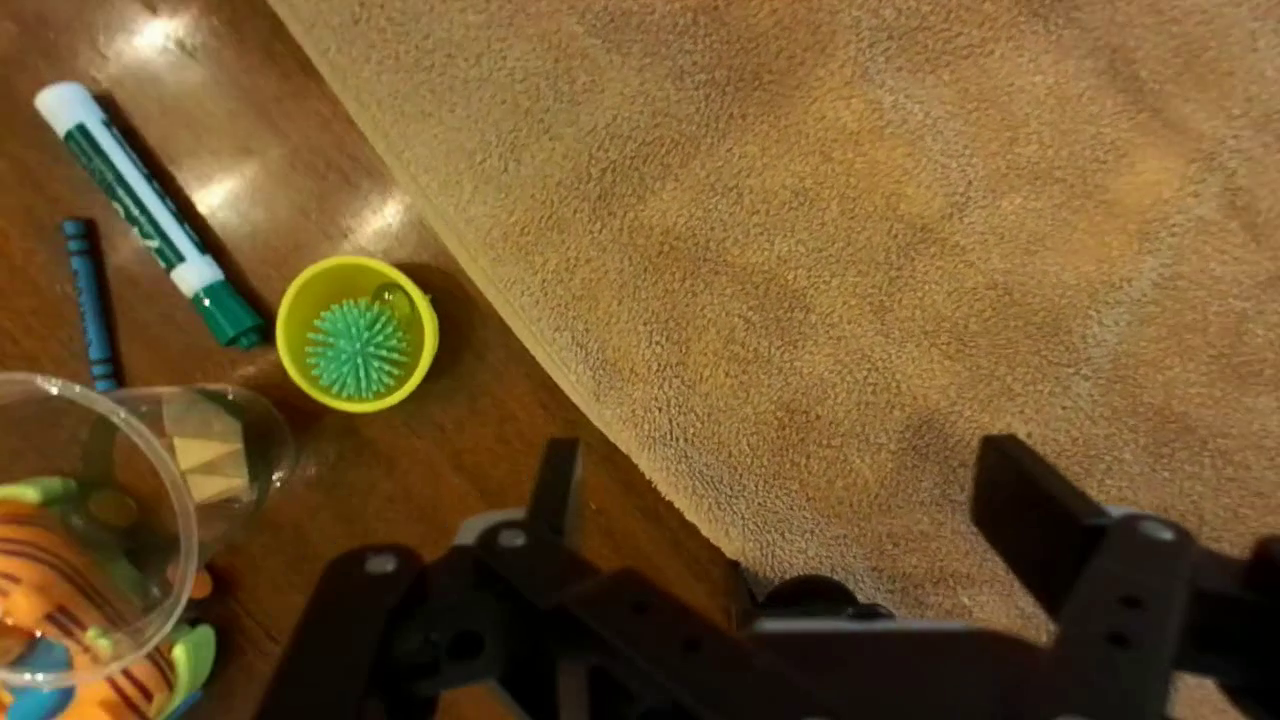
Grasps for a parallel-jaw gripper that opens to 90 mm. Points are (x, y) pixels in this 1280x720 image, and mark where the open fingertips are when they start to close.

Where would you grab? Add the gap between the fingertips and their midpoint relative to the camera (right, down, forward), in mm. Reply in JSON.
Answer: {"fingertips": [[347, 230], [406, 421]], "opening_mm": 79, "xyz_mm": [-107, -15, 294]}

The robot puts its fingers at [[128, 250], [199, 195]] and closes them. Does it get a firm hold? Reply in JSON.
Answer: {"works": true}

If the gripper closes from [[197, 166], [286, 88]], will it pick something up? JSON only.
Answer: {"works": false, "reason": "misses"}

